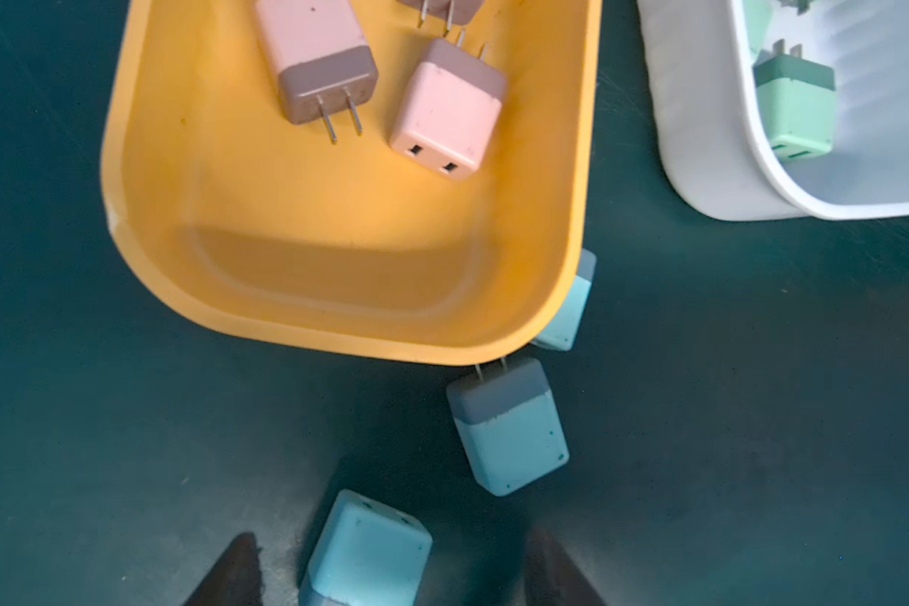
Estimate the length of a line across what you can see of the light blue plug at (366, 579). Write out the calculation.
Physical size ≈ 4.5 cm
Edges: (309, 557), (415, 598)
Size in the image = √((415 − 309)² + (598 − 557)²) = 114 px
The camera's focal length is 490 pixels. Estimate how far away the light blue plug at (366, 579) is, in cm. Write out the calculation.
Depth = focal length × physical size ÷ size in the image = 490 × 4.5 ÷ 114 = 19.3 cm
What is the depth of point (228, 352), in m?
0.207
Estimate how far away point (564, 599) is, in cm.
7.3
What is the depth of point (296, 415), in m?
0.212
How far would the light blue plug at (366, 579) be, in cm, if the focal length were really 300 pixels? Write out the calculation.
Depth = focal length × physical size ÷ size in the image = 300 × 4.5 ÷ 114 = 11.8 cm
